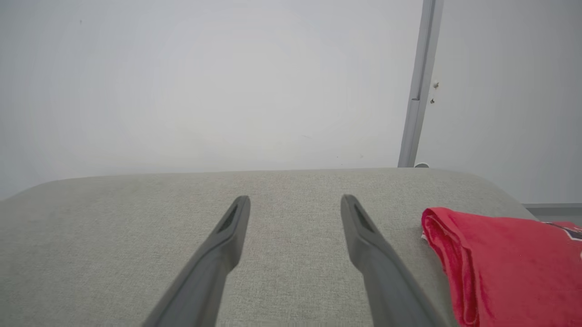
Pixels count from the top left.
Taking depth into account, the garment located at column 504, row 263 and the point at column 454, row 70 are 519 mm apart.
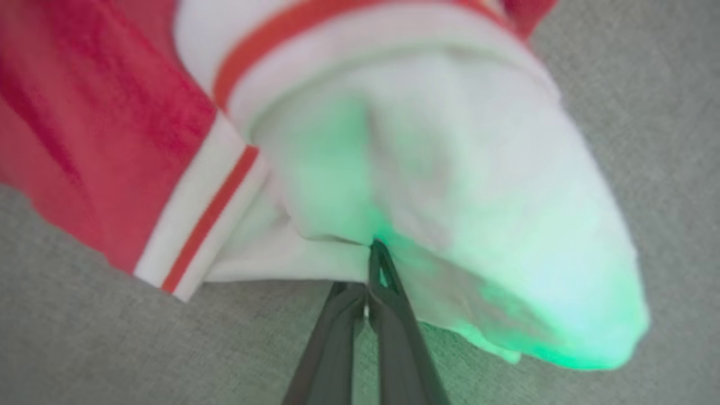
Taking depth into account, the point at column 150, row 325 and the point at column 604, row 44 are 164 mm apart.
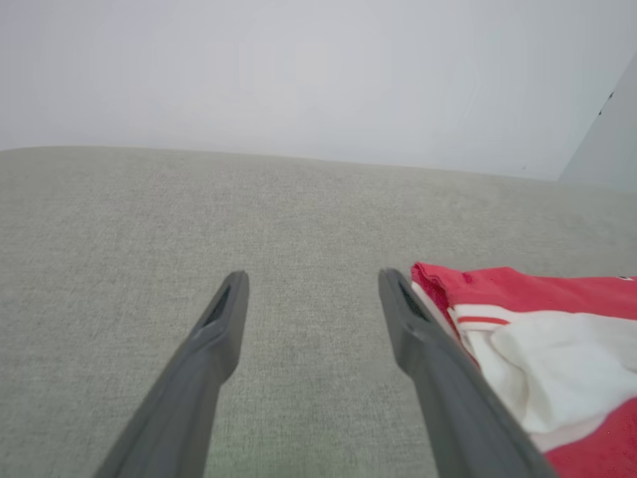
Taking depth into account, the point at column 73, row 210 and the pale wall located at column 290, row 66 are 378 mm apart.
